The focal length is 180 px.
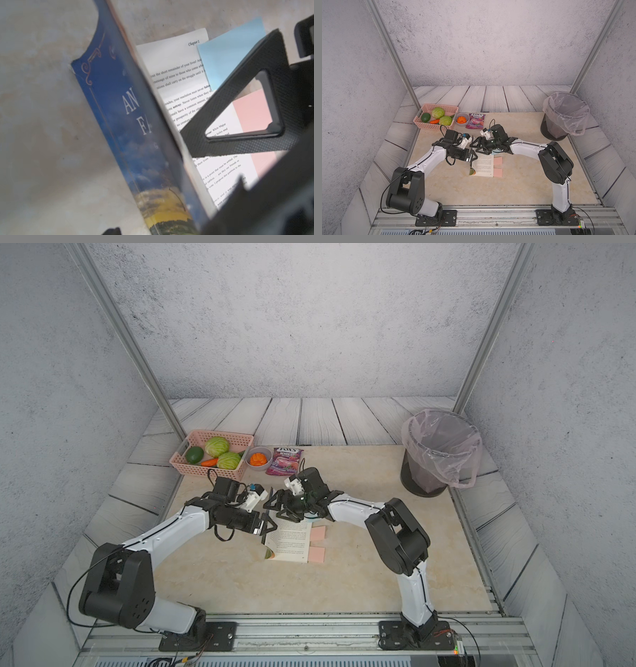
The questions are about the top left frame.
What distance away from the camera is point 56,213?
15.1cm

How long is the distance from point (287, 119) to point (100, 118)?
144 millimetres

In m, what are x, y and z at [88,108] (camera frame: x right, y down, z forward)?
(-0.057, -0.007, 0.167)

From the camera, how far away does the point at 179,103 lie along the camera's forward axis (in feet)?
0.632

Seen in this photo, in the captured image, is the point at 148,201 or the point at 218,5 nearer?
the point at 148,201

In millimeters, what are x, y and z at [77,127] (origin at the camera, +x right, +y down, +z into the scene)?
(-65, 9, 163)

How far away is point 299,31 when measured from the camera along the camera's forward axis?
0.282 ft

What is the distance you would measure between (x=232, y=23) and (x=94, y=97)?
199mm

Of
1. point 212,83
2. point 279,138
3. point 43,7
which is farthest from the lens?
point 212,83

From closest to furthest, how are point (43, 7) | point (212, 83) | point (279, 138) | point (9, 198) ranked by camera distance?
point (279, 138), point (9, 198), point (43, 7), point (212, 83)

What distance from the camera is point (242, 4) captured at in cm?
24.3

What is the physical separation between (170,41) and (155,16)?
0.091 feet

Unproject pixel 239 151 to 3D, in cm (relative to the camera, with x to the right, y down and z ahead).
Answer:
(5.1, 1.9, 10.1)

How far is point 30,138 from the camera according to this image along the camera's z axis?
0.153m

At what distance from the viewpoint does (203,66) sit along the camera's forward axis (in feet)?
0.684

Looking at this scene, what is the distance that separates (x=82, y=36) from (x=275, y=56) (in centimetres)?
15.7

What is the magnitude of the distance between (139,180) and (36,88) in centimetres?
10.7

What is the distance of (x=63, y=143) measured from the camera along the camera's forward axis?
0.159 m

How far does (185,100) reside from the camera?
19.6 cm

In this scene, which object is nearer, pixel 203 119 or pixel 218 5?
pixel 203 119

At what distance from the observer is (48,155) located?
0.507 ft

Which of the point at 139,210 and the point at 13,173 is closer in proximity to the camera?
the point at 13,173
